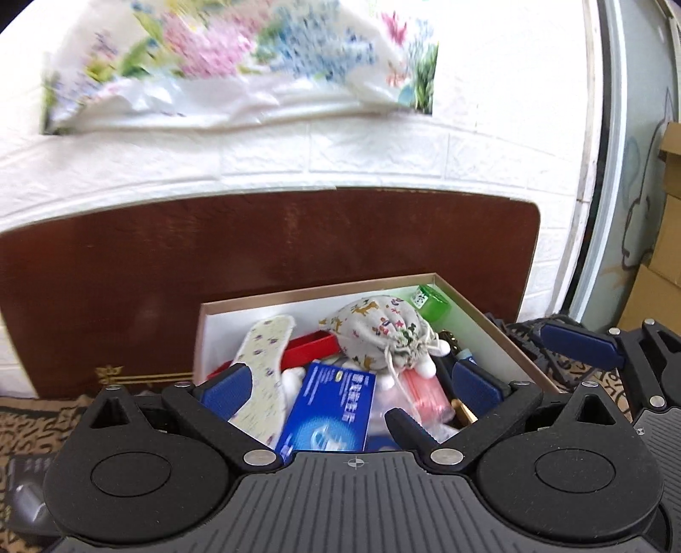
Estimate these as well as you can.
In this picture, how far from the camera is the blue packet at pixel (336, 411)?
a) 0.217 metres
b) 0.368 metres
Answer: a)
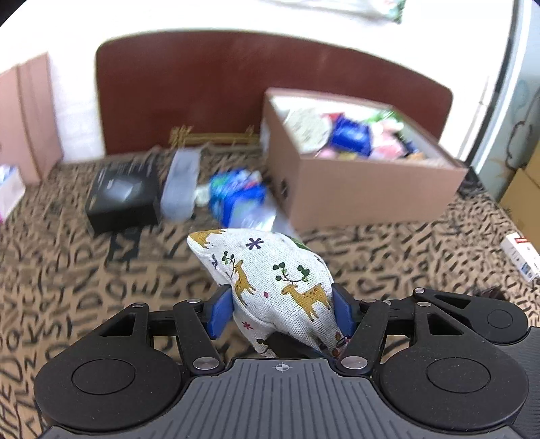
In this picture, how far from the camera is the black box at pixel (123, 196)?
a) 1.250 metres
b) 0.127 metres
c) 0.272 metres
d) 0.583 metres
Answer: c)
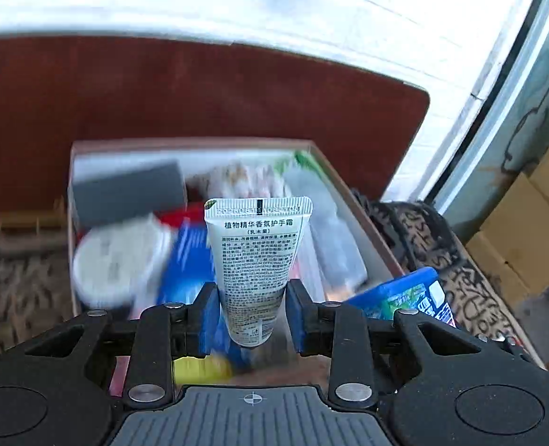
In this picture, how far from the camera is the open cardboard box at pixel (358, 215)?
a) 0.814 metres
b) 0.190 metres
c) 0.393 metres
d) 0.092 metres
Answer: c)
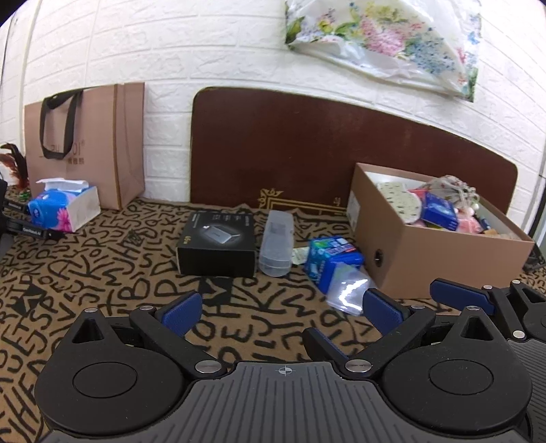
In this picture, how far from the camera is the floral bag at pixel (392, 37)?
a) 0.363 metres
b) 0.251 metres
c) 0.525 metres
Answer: a)
